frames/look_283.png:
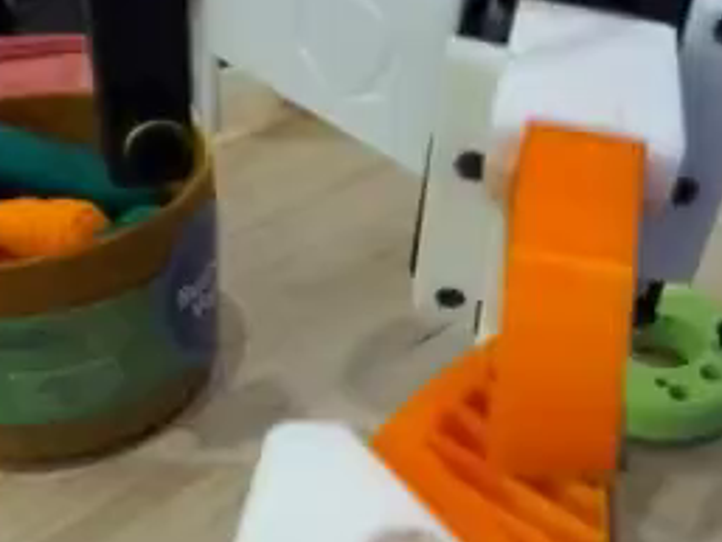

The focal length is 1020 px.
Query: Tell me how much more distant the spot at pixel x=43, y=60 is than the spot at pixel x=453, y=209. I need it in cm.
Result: 31.1
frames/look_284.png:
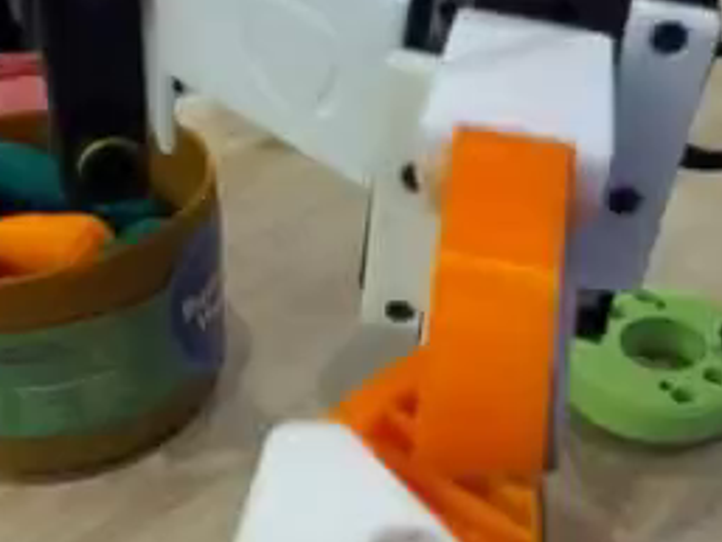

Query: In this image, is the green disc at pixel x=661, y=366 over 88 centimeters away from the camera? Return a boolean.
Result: False
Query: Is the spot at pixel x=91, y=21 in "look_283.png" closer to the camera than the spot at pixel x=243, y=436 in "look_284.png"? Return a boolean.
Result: True
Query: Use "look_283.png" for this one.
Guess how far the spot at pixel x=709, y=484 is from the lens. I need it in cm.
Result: 37.8
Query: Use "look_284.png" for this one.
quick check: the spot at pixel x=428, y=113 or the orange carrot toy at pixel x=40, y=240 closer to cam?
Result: spot at pixel x=428, y=113
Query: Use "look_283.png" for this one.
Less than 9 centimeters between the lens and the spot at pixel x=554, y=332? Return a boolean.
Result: False
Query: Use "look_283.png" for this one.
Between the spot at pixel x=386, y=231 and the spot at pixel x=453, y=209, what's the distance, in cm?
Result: 30.8
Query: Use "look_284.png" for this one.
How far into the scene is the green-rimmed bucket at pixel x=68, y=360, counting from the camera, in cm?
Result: 38.3
